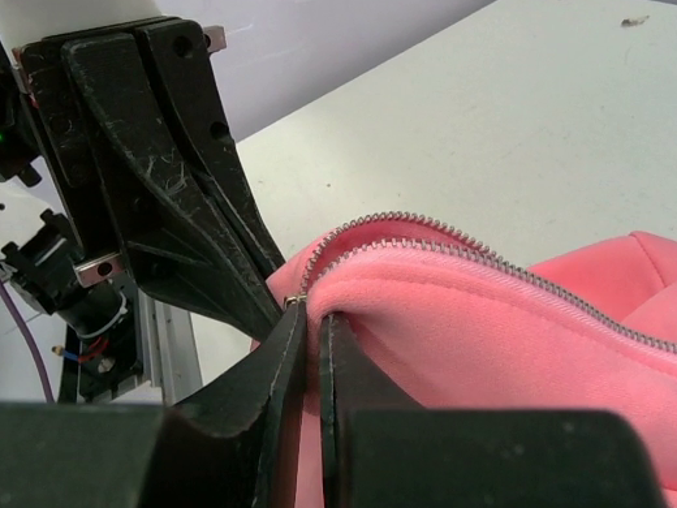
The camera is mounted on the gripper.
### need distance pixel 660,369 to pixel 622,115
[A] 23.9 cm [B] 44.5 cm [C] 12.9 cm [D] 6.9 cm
B

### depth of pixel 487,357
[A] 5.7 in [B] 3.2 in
A

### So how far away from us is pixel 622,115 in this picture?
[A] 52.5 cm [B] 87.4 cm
A

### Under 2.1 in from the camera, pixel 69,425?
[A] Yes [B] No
A

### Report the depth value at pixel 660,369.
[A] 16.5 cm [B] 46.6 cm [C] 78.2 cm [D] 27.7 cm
A

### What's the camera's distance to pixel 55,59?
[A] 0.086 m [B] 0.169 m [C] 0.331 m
B

